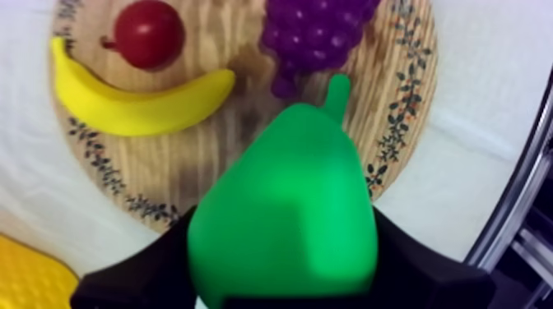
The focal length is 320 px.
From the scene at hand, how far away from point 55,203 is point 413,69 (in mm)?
377

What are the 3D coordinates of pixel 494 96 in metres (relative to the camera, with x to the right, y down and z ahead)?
(0.205, -0.057, 0.245)

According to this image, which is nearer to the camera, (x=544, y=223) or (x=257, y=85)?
(x=257, y=85)

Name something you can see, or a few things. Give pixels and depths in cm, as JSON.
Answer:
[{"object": "small red fruit", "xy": [148, 32], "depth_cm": 19.3}, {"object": "banana", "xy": [132, 103], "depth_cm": 21.7}]

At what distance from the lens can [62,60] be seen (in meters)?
0.210

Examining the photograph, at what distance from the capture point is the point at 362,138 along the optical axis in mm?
253

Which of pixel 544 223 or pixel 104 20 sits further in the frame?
pixel 544 223

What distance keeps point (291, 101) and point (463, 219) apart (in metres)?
0.216

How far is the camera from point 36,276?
0.896ft

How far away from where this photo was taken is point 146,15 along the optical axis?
189 mm

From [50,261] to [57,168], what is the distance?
0.136 m

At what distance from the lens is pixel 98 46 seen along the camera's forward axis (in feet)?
0.759

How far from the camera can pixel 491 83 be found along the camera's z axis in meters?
0.241

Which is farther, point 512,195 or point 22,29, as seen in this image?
point 512,195

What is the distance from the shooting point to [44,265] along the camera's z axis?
29.7cm

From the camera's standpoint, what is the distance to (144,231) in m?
0.294

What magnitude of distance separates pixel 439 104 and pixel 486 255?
0.200m

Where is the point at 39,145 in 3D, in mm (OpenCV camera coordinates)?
(-246, -11, 265)
